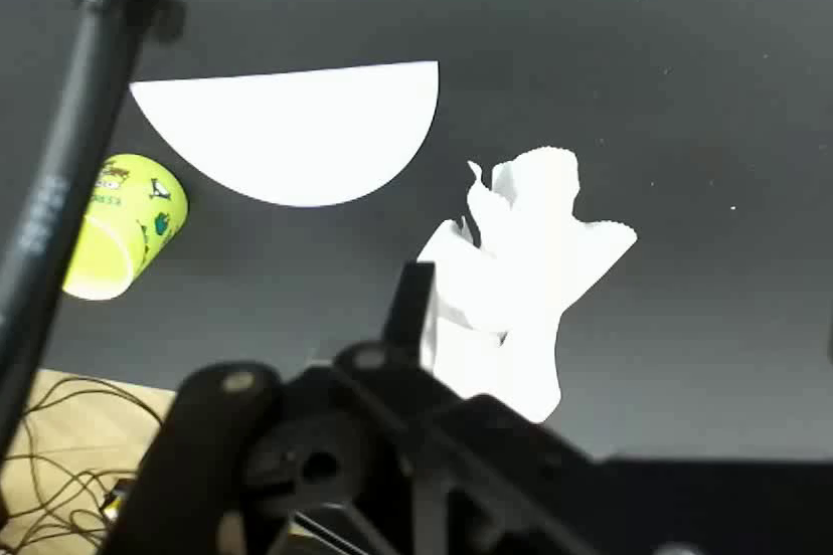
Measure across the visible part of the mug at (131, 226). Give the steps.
True span: about 12.3 cm
Edge pixels: (105, 300), (155, 161)
Apparent span = sqrt((155 - 105)^2 + (300 - 161)^2) = 148 px
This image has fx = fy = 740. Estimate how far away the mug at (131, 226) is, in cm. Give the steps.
Depth = focal length * true span / apparent span = 740 * 12.3 / 148 = 61.5 cm
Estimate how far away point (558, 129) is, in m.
0.580
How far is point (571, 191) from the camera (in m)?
0.379
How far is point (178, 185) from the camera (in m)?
0.647
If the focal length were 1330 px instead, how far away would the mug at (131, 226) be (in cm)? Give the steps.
Depth = focal length * true span / apparent span = 1330 * 12.3 / 148 = 110.5 cm
